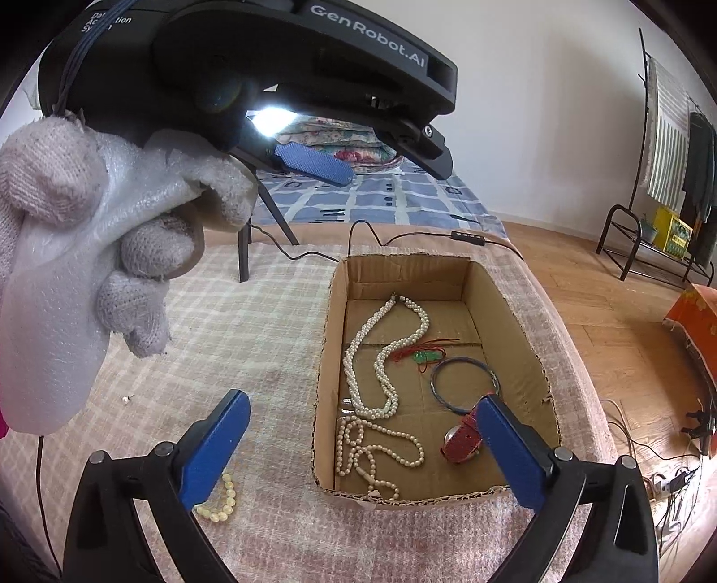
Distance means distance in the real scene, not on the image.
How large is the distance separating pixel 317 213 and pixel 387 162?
1.737 ft

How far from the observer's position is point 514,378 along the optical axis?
21.8cm

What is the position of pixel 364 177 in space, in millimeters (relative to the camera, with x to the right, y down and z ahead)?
(13, -521, 982)

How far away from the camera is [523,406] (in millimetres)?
195

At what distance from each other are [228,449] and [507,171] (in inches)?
69.65

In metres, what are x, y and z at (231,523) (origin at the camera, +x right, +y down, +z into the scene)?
(-0.100, 0.163, 0.149)

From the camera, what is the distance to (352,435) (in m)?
0.21

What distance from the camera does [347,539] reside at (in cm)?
14.8

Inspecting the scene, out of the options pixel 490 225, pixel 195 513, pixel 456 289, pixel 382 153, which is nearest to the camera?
pixel 195 513

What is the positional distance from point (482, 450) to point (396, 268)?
0.22 meters

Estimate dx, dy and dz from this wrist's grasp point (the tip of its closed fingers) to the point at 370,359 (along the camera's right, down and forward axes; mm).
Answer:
(9, 11, 145)

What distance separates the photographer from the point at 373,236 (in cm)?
50.4

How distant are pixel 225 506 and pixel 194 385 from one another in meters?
0.14

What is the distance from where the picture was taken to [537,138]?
1128 millimetres

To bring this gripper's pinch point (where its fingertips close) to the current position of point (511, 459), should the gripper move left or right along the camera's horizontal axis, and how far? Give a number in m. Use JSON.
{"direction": "right", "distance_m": 0.049}

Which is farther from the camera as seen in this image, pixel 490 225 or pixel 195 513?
pixel 490 225

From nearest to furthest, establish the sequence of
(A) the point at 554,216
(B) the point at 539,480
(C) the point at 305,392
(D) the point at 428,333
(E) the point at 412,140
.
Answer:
(B) the point at 539,480 → (E) the point at 412,140 → (C) the point at 305,392 → (D) the point at 428,333 → (A) the point at 554,216

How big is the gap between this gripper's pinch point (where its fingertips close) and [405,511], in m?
0.12

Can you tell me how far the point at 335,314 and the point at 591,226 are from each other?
206.8 centimetres

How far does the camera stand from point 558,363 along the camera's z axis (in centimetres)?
24.9

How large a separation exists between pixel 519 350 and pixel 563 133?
5.736 feet

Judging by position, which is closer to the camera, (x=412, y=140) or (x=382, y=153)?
(x=412, y=140)

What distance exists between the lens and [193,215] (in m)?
0.09

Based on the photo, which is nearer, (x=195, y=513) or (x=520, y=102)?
(x=195, y=513)

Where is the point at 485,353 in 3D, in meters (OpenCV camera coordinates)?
(0.134, 0.045, 0.275)

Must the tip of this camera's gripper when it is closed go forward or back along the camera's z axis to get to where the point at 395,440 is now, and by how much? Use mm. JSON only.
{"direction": "forward", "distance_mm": 75}

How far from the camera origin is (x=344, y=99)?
79 millimetres
